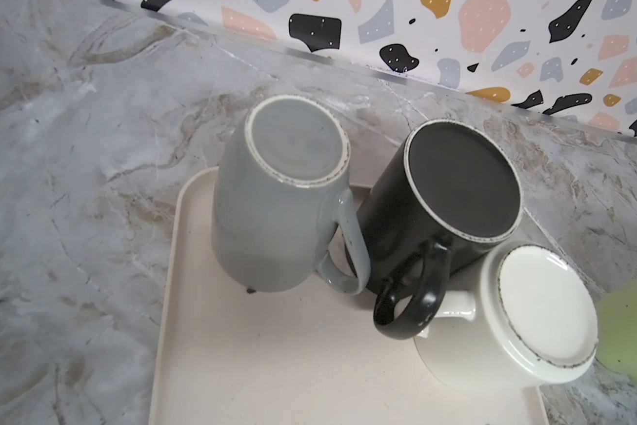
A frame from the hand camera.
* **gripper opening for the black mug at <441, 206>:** 70 mm.
